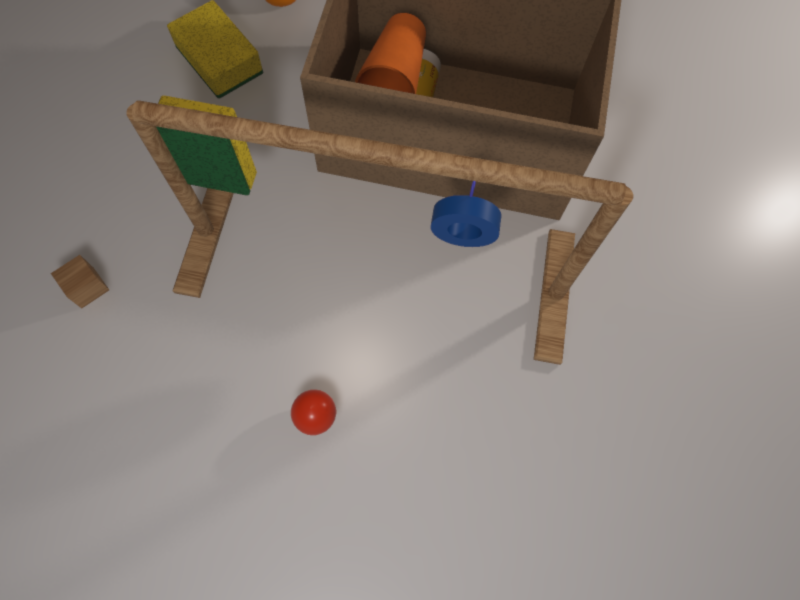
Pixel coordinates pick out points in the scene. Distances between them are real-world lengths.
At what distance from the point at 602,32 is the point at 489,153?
0.194 metres

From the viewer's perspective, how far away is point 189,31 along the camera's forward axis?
81.3cm

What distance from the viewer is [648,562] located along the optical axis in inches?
25.12

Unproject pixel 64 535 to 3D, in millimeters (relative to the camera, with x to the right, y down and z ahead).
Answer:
(-332, 233, 637)

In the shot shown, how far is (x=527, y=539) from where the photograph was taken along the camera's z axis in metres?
0.644

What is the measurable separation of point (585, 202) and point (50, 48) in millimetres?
723

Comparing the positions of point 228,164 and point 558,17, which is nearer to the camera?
point 228,164

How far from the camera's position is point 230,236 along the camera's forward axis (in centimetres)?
75.7

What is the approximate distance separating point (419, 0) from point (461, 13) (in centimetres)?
5.2

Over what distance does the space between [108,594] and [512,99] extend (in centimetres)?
72.1

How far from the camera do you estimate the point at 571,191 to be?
1.699ft

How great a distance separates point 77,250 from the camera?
2.450 feet

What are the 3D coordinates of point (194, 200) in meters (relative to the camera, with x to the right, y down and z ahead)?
(-0.216, -0.104, 0.675)

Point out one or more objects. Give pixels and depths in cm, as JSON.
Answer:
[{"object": "cup", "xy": [396, 55], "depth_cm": 70.5}, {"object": "ball", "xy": [313, 412], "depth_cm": 63.9}]

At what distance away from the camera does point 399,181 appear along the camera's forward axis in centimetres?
77.0

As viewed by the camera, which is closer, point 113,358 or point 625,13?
point 113,358

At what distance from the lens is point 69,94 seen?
0.824 meters

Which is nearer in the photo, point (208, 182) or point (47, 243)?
point (208, 182)
